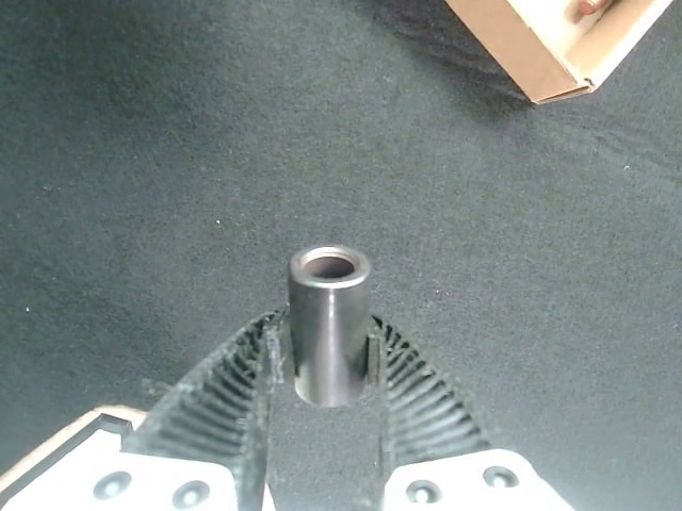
width (the upright sleeve at (x=331, y=303))	2 cm.
real length of the upright sleeve at (x=331, y=303)	4 cm.
